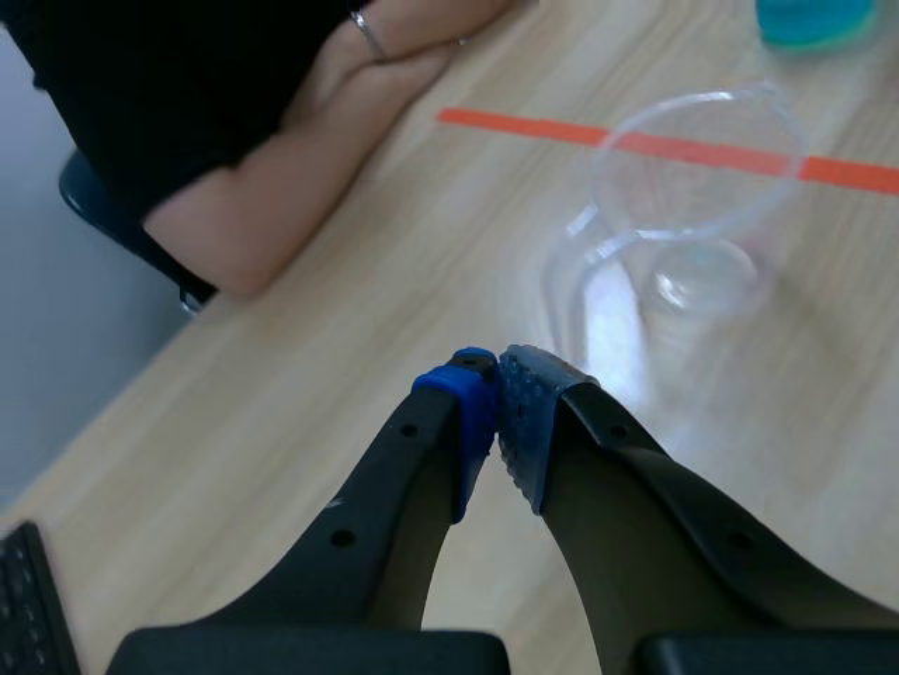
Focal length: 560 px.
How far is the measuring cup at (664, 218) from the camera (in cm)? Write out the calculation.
Physical span ≈ 15.5 cm
Endpoints: (551, 256), (798, 174)
Span in pixels = √((798 − 551)² + (256 − 174)²) = 260 px
Distance from the camera = focal length × physical span ÷ span in pixels = 560 × 15.5 ÷ 260 = 33.4 cm
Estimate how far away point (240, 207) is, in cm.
44.1
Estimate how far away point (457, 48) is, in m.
0.586
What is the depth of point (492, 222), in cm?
41.4
